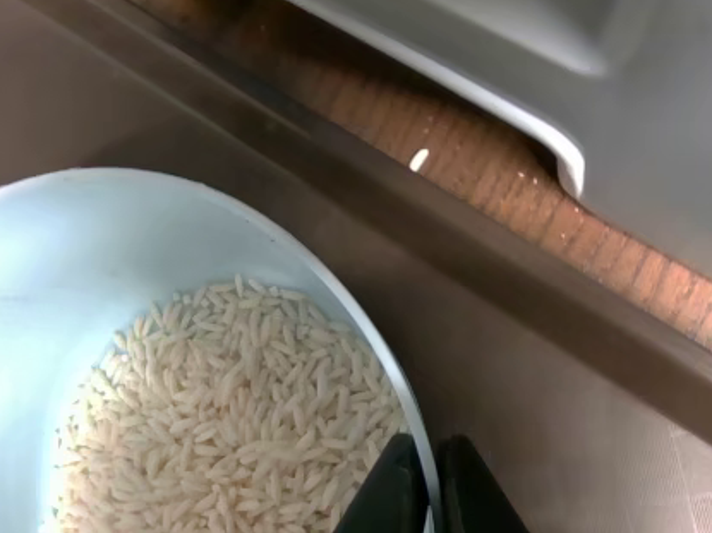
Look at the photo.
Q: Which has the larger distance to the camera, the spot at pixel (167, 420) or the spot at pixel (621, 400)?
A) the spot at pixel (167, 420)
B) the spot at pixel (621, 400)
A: A)
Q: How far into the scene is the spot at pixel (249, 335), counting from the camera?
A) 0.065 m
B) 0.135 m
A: B)
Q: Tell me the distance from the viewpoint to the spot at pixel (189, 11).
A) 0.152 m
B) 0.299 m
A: A)
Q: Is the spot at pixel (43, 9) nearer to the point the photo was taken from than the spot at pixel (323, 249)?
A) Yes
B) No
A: B)
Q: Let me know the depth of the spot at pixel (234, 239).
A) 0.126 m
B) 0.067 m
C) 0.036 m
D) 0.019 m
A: A)
